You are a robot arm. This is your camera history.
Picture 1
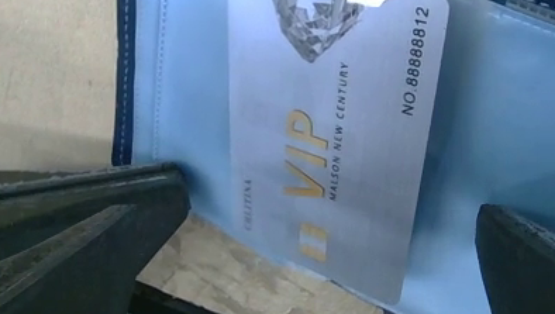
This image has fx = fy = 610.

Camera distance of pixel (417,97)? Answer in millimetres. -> 131 mm
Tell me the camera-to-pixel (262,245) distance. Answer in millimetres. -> 180 mm
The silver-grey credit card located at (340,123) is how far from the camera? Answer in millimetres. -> 145 mm
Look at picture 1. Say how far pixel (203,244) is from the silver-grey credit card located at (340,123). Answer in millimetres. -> 85 mm
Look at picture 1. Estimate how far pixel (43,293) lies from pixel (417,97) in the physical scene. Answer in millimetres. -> 82 mm
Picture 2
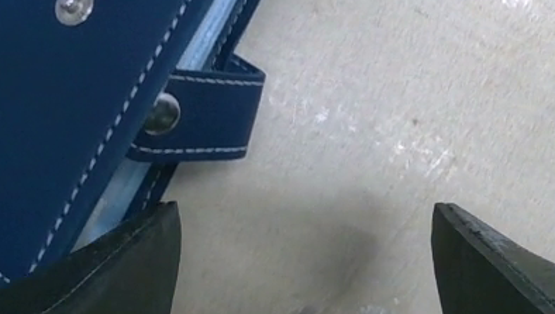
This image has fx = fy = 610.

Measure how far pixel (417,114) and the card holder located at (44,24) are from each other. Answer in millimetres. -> 102 mm
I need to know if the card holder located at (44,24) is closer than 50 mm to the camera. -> no
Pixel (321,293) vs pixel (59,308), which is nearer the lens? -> pixel (59,308)
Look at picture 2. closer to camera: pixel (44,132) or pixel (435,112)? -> pixel (44,132)
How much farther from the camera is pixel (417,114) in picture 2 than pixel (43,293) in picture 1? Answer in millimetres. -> 75 mm
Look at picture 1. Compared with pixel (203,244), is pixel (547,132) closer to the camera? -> yes
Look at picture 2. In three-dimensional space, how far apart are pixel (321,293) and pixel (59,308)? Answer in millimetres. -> 98 mm
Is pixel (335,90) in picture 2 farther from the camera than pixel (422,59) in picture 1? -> yes
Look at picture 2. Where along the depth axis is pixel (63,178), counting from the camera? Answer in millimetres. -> 113 mm
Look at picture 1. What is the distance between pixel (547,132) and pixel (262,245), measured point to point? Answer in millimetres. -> 86 mm
